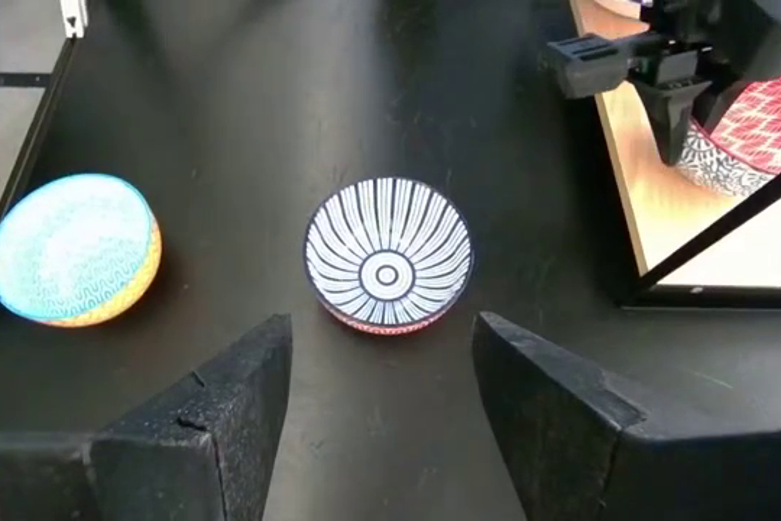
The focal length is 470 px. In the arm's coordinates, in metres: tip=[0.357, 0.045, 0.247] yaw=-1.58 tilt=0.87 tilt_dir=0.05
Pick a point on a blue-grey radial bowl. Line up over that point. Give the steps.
Blue-grey radial bowl: at (388, 268)
Where the gripper would land: (387, 461)
Gap right in the picture ≈ 0.006 m
Gap up in the picture ≈ 0.142 m
Picture right, in the arm's axes = (cos(yaw), sin(yaw)) = (cos(-1.58), sin(-1.58)) = (-0.009, -1.000)
Picture up, in the arm's axes = (-sin(yaw), cos(yaw)) = (1.000, -0.009)
Move = gap right × picture right + gap up × picture up = 0.006 × (-0.009, -1.000) + 0.142 × (1.000, -0.009) = (0.142, -0.007) m
New position = tip + move = (0.357, 0.045) + (0.142, -0.007) = (0.499, 0.038) m
Length of the move = √(0.142² + (-0.007)²) = 0.142 m
Lined up to begin with (within 0.02 m)? 0.142 ≥ 0.02, so no
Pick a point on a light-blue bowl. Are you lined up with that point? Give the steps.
Light-blue bowl: at (70, 251)
Where the gripper would land: (387, 461)
Gap right in the picture ≈ -0.248 m
Gap up in the picture ≈ 0.153 m
Picture right, in the arm's axes = (cos(yaw), sin(yaw)) = (cos(-1.58), sin(-1.58)) = (-0.009, -1.000)
Picture up, in the arm's axes = (-sin(yaw), cos(yaw)) = (1.000, -0.009)
Move = gap right × picture right + gap up × picture up = -0.248 × (-0.009, -1.000) + 0.153 × (1.000, -0.009) = (0.155, 0.247) m
New position = tip + move = (0.357, 0.045) + (0.155, 0.247) = (0.512, 0.292) m
Length of the move = √(0.155² + 0.247²) = 0.292 m
Lined up (within 0.02 m)? 0.292 ≥ 0.02, so no
